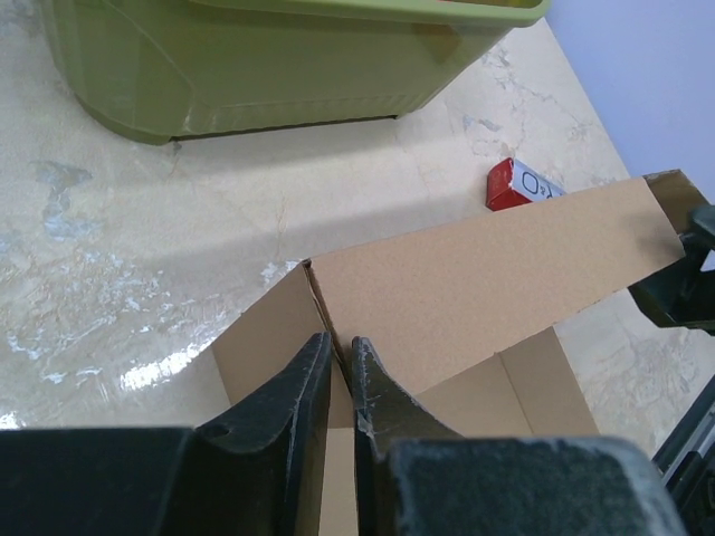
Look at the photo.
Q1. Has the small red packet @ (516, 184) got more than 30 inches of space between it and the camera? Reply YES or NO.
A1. NO

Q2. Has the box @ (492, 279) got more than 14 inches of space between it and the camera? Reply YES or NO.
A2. NO

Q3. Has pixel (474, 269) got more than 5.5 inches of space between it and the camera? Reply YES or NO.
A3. YES

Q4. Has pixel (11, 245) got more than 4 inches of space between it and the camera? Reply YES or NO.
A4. YES

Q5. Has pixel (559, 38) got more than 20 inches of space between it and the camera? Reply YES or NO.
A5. YES

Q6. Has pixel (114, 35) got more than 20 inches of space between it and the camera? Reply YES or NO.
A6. NO

